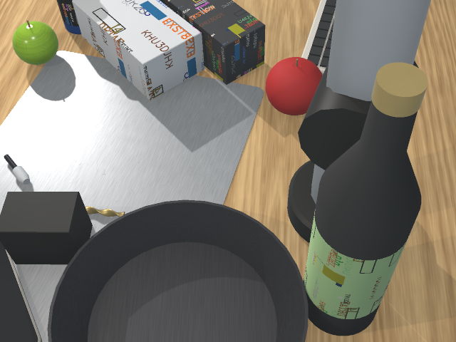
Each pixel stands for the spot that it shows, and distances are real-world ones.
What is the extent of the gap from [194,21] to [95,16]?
13.7 centimetres

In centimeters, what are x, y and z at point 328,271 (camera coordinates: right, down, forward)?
(8.3, 8.3, 46.7)

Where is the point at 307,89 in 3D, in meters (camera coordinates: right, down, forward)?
(0.096, -0.098, 0.682)

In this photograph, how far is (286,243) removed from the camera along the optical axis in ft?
2.020

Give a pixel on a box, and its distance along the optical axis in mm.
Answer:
[142, 41], 730 mm

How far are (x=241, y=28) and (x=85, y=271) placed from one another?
1.208ft

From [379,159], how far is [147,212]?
294 mm

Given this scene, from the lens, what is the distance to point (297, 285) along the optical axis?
1.769 ft

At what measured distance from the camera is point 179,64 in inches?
29.45

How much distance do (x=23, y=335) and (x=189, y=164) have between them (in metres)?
0.264

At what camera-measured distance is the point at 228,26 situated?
73.9 centimetres

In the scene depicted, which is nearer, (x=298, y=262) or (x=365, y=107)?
(x=365, y=107)

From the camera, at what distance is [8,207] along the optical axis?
22.60 inches

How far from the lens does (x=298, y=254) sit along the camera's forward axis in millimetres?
607

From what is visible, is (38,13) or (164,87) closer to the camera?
(164,87)

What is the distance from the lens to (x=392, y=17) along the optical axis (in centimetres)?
39.3

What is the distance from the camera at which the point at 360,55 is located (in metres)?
0.425

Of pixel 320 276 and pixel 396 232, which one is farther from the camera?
pixel 320 276
